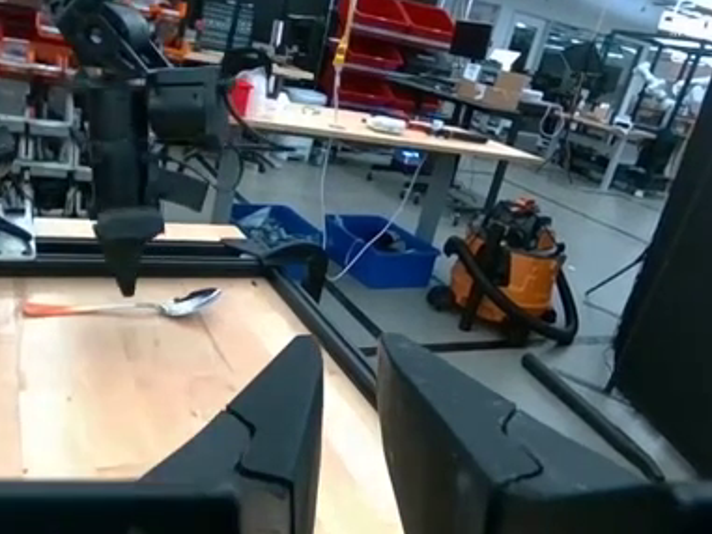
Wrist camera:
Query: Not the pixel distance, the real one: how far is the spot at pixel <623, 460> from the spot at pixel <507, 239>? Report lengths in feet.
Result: 3.1 ft.
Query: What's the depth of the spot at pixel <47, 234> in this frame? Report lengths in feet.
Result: 2.3 ft.
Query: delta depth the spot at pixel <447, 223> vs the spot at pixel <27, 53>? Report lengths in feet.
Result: 6.0 ft.
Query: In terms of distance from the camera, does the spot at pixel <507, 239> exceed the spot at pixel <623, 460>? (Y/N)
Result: Y.
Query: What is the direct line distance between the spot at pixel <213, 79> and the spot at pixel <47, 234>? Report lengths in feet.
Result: 1.1 ft.
